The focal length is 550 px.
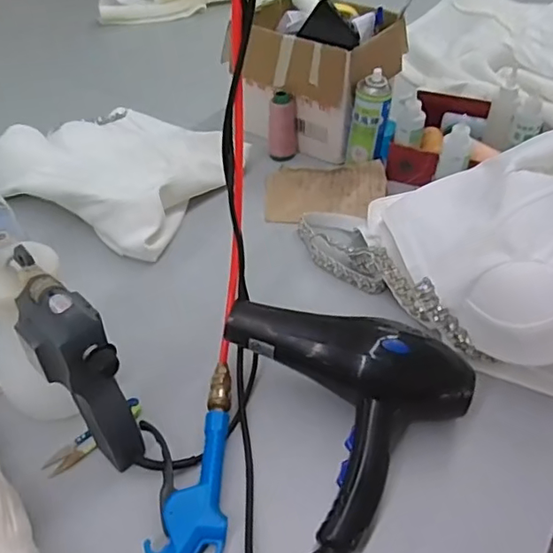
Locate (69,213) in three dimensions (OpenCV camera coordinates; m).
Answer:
(-0.297, -0.090, 0.778)

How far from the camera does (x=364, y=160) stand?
0.839m

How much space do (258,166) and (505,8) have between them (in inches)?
31.45

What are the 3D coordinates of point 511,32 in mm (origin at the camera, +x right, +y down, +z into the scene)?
(501, -521, 1168)

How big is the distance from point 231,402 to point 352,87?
49.0 centimetres

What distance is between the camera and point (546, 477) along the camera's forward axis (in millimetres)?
521

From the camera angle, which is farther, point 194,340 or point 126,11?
point 126,11

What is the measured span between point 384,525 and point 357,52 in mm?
599

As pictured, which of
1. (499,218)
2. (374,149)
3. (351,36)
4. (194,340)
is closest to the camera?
(499,218)

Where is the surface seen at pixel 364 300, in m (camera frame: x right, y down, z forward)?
(0.110, 0.029, 0.684)

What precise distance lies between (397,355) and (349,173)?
42.3 centimetres

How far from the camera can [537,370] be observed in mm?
580

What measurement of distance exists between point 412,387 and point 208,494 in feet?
0.673

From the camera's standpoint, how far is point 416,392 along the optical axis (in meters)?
0.504

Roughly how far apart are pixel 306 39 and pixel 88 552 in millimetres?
686

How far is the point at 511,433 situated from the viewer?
0.550m

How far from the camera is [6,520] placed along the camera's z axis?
1.429 feet

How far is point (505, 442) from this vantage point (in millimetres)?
545

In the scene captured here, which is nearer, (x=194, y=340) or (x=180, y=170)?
(x=194, y=340)

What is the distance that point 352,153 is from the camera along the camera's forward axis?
84.6 centimetres

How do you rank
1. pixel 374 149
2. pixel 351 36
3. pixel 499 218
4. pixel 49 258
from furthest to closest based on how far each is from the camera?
pixel 374 149 → pixel 351 36 → pixel 499 218 → pixel 49 258

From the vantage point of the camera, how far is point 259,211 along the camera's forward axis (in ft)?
2.646

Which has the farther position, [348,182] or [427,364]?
[348,182]
